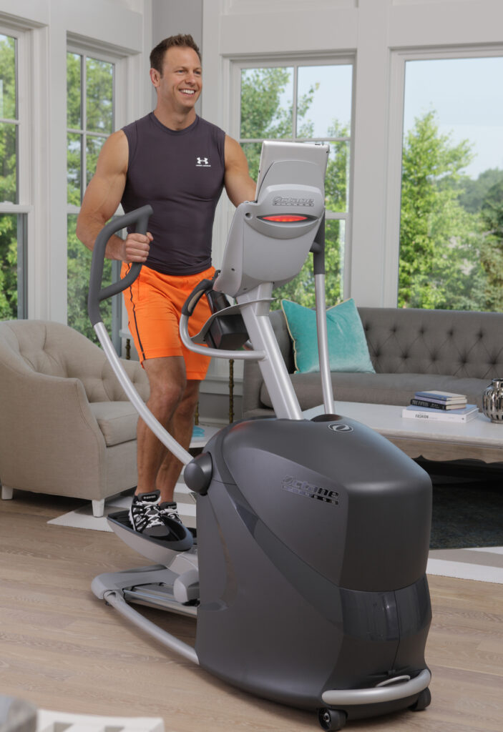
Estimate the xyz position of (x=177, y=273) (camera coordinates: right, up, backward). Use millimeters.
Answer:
(-237, 295, -2803)

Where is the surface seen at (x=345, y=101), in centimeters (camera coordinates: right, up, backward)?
(56, 156, -519)

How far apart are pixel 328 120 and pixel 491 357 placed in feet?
5.66

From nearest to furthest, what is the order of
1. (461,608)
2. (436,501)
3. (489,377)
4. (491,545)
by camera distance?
(461,608) → (491,545) → (436,501) → (489,377)

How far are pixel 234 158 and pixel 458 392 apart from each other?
6.27ft

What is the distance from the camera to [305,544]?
1.91 meters

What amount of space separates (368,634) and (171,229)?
1436 mm

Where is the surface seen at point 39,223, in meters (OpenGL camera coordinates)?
(-1.07, 0.72, -4.45)

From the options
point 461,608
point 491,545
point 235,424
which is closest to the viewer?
point 235,424

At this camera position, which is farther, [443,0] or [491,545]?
[443,0]

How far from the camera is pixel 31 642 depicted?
2.35 meters

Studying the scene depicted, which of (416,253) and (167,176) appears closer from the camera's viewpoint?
(167,176)

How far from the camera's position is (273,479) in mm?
1946

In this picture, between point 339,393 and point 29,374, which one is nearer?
point 29,374

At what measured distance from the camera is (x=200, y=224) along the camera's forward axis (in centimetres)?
282

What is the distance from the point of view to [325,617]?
6.22 ft

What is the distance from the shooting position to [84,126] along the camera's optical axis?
476 centimetres

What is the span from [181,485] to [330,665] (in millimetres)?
2337

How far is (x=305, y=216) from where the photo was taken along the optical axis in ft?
7.00

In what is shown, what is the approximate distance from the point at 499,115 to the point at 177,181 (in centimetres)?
286

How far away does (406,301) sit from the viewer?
5.24 m

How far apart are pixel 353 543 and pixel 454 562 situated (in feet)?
4.58

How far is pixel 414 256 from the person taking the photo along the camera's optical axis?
205 inches
